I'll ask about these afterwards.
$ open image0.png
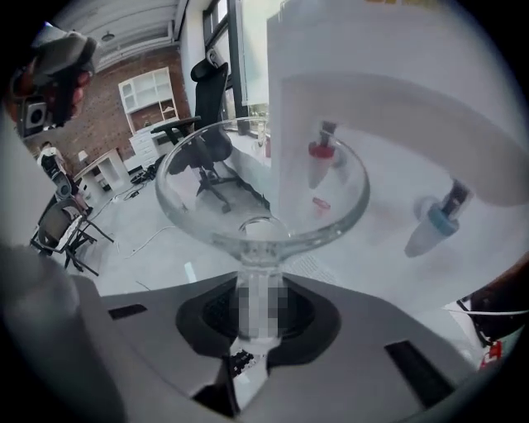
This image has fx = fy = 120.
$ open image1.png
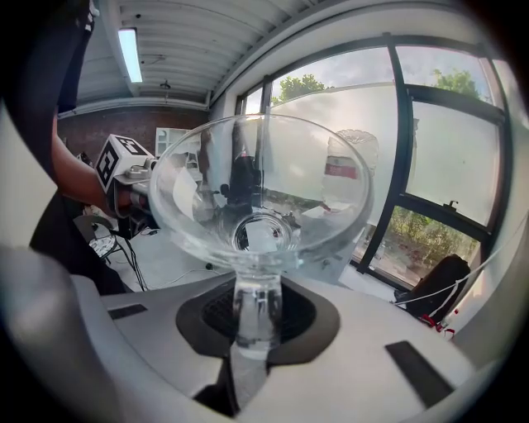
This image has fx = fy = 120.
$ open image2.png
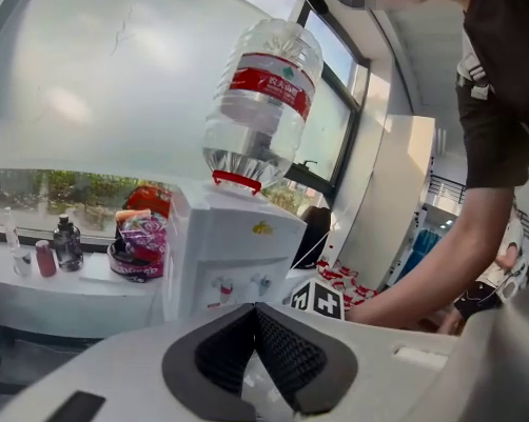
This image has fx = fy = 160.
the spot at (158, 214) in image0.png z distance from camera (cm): 100.4
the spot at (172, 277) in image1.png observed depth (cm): 100.4
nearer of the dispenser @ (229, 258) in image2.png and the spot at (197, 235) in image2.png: spot at (197, 235) in image2.png
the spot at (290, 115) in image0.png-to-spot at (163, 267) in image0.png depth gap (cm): 52.4
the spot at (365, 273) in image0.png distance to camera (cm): 14.0
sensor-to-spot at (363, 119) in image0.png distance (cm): 7.5
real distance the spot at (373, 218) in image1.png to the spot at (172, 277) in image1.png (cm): 194.6
